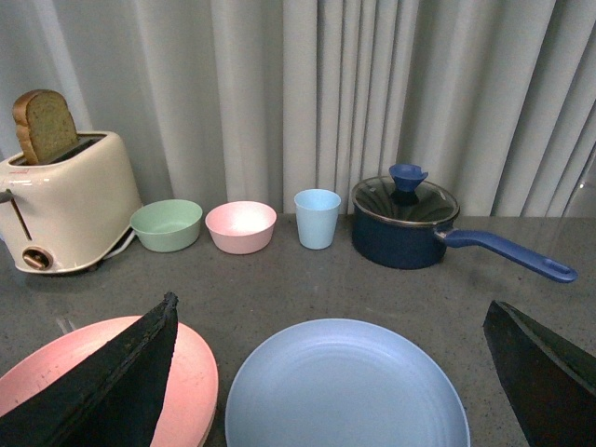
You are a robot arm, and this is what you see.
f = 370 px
Q: Determine how far the end effector tips are from the blue plate seen at [347, 386]. No need to be exact.
A: About 32cm.
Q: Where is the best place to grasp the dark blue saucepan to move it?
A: By its long handle
Q: Teleop check — nudging the hand 26cm forward, would it still be short of the pink plate seen at [194, 377]? (Y/N)
A: N.
Q: What's the planar correction from the current tool axis to the pink plate seen at [194, 377]? No need to be exact.
A: Left by 12cm; down by 25cm.
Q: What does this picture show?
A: A grey tabletop in front of a pale curtain holds a cream toaster with bread, small green, pink and blue containers, a dark blue lidded saucepan, and a pink and a pale blue plate, with dark gripper fingers at the edges.
